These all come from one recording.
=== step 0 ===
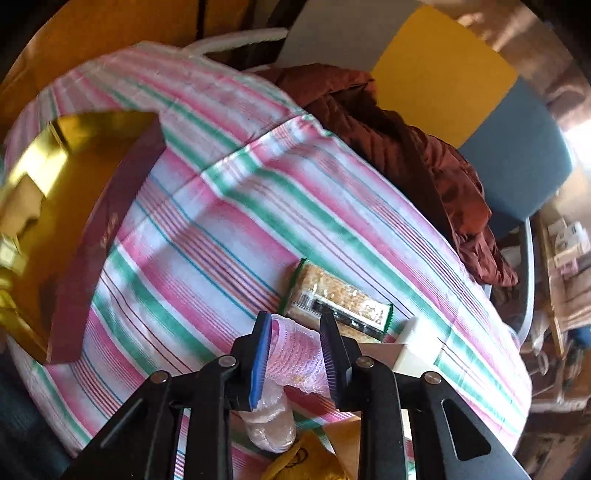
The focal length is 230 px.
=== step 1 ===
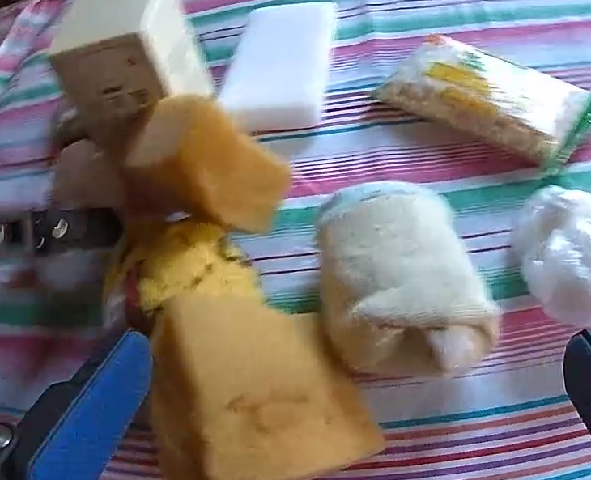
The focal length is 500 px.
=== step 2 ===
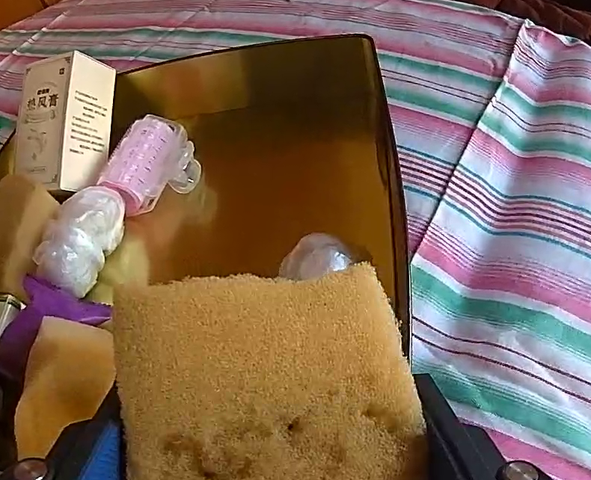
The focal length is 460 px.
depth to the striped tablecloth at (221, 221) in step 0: 212 mm.
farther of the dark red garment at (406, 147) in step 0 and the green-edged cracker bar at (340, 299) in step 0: The dark red garment.
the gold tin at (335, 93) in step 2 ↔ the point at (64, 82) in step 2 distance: 184 mm.
